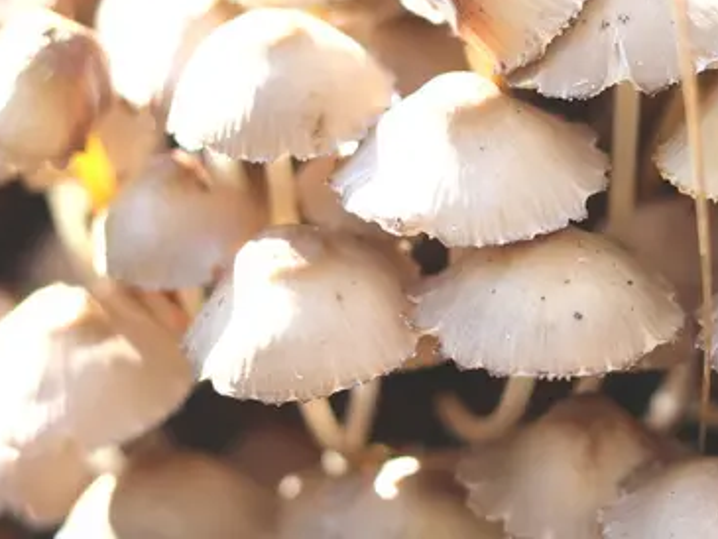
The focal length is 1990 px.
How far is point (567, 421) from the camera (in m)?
0.20
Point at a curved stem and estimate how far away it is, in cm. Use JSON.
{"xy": [492, 419], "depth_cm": 21.6}
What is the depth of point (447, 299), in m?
0.19
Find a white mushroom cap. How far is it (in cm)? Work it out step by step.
Position in the image: (471, 166)
Endpoints: (341, 168), (604, 168)
Size in the image = 604 - 341 = 263 px
Real size ~ 2.5 cm
Depth = focal length * real size / size in the image = 1990 * 2.5 / 263 = 18.9 cm
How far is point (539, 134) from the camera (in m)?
0.19
